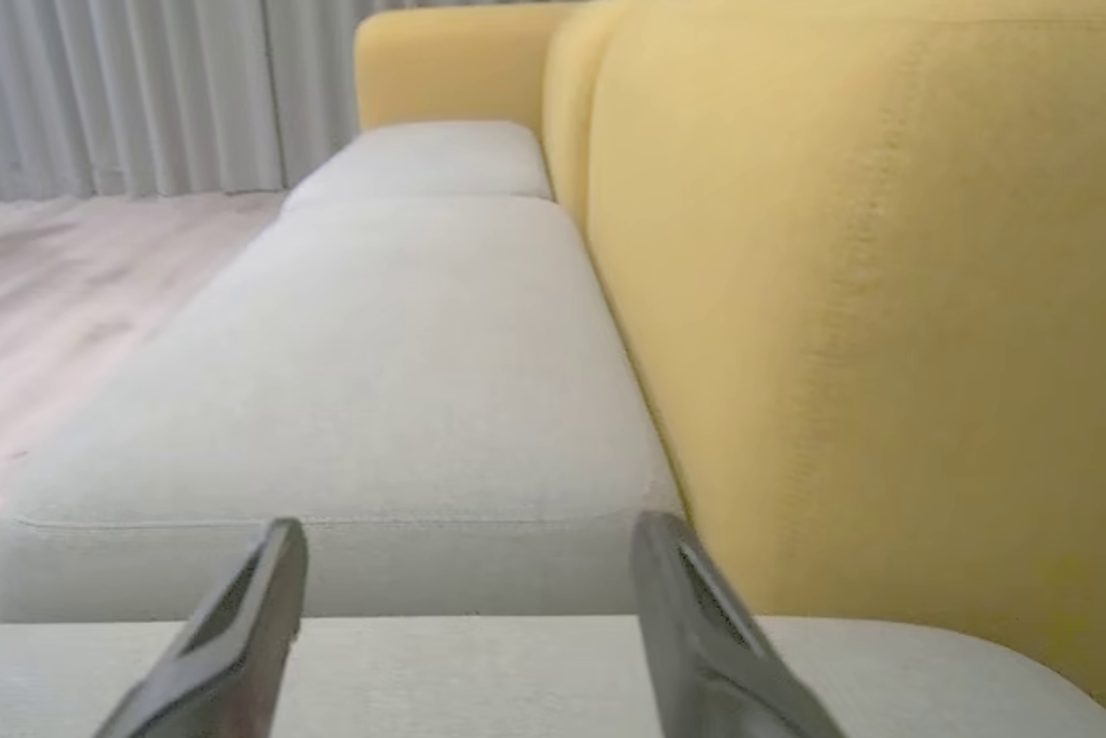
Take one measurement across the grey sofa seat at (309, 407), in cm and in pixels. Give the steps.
Physical span: about 51.0 cm
Opposite edges: (83, 411), (642, 403)
Apparent span = sqrt((642 - 83)^2 + (411 - 403)^2) = 559 px
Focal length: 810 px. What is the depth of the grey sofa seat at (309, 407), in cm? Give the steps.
Distance = focal length * physical span / apparent span = 810 * 51.0 / 559 = 73.9 cm
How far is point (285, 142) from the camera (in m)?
3.549
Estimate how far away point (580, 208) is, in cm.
154.3
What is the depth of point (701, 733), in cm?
8.4
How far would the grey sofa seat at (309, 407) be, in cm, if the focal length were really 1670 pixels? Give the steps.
Distance = focal length * physical span / apparent span = 1670 * 51.0 / 559 = 152.4 cm
